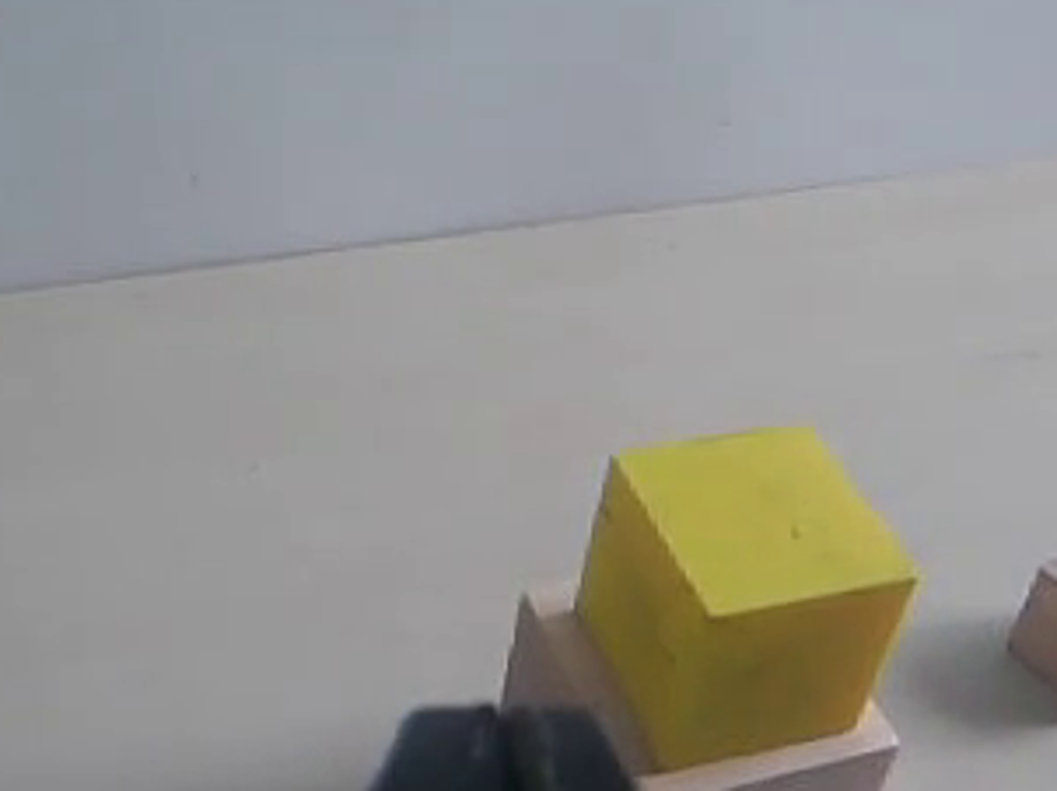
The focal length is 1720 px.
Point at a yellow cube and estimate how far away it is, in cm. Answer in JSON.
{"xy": [743, 593], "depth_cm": 41.7}
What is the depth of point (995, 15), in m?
0.805
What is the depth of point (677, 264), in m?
0.771
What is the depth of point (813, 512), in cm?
44.3
